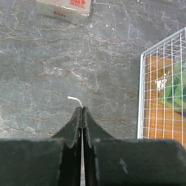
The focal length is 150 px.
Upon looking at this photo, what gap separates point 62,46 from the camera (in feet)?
0.677

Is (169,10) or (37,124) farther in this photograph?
(169,10)

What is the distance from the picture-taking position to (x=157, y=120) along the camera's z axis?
0.669 feet

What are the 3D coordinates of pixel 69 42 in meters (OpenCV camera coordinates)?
(-0.033, -0.070, 0.210)

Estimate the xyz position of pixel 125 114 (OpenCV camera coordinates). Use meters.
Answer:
(0.047, 0.031, 0.223)

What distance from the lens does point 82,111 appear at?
13.3 cm

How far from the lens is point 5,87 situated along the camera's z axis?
179mm

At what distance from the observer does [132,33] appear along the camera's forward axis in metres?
0.243

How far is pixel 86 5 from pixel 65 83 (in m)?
0.105

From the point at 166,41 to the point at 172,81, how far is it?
5.3cm

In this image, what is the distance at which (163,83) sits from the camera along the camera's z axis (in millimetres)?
196

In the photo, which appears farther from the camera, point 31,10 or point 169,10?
point 169,10

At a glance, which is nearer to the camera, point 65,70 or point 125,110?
point 65,70

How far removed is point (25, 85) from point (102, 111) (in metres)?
0.107

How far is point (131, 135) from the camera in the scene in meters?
0.221

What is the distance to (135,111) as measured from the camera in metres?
0.228

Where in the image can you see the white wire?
[73,98]

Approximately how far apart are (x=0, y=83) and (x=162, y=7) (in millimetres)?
286
